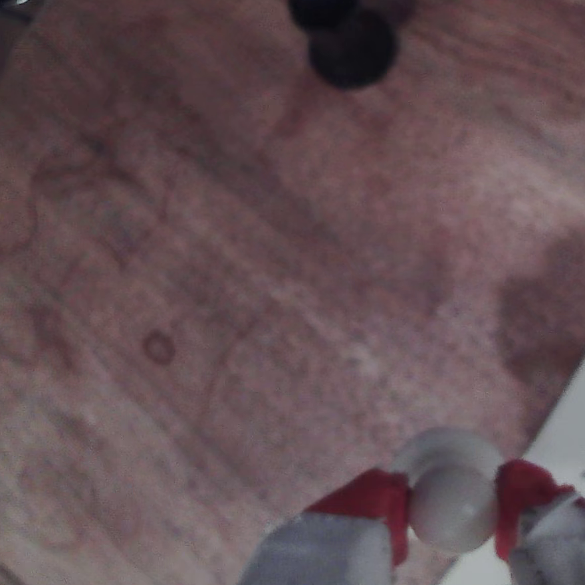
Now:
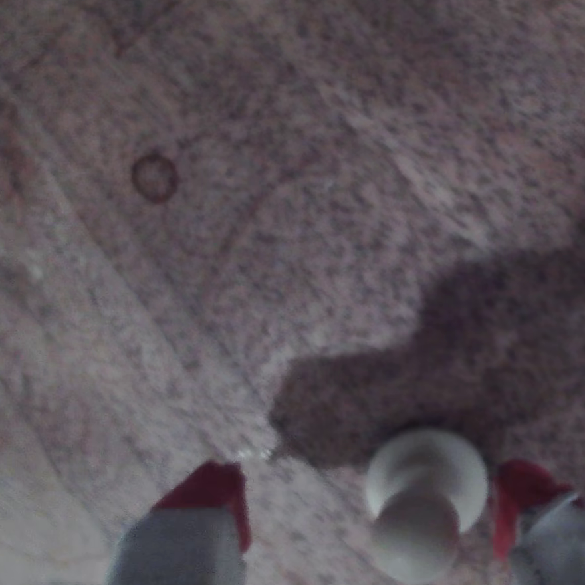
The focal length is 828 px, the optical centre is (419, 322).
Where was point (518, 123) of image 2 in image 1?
[377, 278]
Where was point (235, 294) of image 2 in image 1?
[221, 416]
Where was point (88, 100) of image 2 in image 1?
[107, 302]
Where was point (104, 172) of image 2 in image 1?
[126, 348]
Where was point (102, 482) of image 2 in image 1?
[153, 553]
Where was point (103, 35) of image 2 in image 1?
[109, 257]
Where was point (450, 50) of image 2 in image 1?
[327, 237]
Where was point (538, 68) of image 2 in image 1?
[384, 238]
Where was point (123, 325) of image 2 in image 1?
[153, 446]
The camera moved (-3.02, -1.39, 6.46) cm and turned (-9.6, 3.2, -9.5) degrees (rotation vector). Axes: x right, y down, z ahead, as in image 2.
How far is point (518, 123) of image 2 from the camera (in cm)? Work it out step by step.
In image 1: (377, 278)
Lens distortion: too large to triangulate
Depth by eye: about 11.8 cm
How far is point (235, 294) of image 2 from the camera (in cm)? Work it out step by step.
In image 1: (221, 416)
Lens distortion: too large to triangulate
Depth by eye: about 12.5 cm
